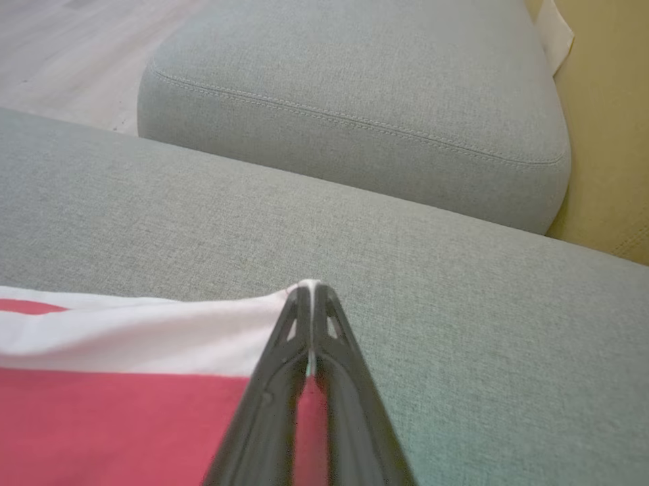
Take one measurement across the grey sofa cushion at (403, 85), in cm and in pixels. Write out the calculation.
Real span: about 51.4 cm
Edge pixels: (178, 31), (564, 125)
Apparent span = sqrt((564 - 178)^2 + (125 - 31)^2) = 397 px
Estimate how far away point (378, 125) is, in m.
0.370
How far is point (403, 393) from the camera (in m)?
0.157
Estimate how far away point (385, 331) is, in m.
0.176
